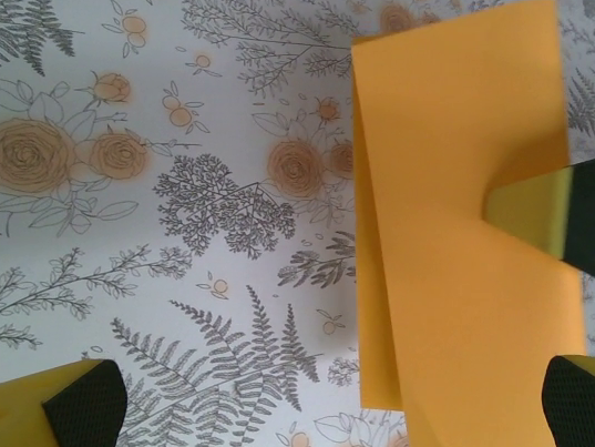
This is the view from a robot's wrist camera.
**Question:** 18 in: is pixel column 193, row 133 farther than that from the camera? Reply YES or NO.
**Answer:** NO

**Question:** how much further back is pixel column 136, row 339 compared to pixel column 436, row 321
Answer in inches.
**Answer:** 1.3

**Question:** Not the pixel distance, the real one: how far is pixel column 37, row 235 from pixel column 436, row 321 in inches?
**Answer:** 7.6

**Question:** If I drew a straight line from pixel column 273, row 36 to pixel column 193, row 133, how long would it be in inches?
**Answer:** 3.9

**Question:** From the camera's point of view, is pixel column 273, row 36 or pixel column 37, row 235 farther away?
**Answer:** pixel column 273, row 36

